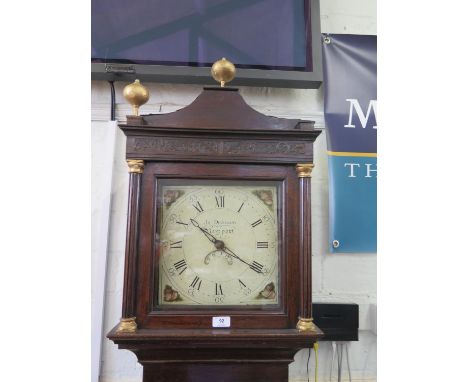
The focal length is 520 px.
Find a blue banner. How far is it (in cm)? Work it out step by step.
Location: (351, 140)
Edge pixels: (349, 36), (353, 250)
Size in the image = sqrt((353 - 349)^2 + (250 - 36)^2) = 214 px
True size: about 62.4 cm
Depth = focal length * true size / size in the image = 520 * 62.4 / 214 = 151.6 cm
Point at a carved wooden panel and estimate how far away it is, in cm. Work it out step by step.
Location: (219, 149)
Edge pixels: (127, 147), (311, 151)
Size in the image = sqrt((311 - 127)^2 + (151 - 147)^2) = 184 px
True size: about 42.2 cm
Depth = focal length * true size / size in the image = 520 * 42.2 / 184 = 119.3 cm
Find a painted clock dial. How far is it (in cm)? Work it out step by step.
Location: (218, 243)
Edge pixels: (210, 305), (226, 181)
Size in the image = sqrt((226 - 210)^2 + (305 - 181)^2) = 125 px
True size: about 28.7 cm
Depth = focal length * true size / size in the image = 520 * 28.7 / 125 = 119.4 cm
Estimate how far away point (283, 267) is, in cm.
119.3
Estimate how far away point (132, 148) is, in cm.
118.5
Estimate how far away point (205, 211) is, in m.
1.207
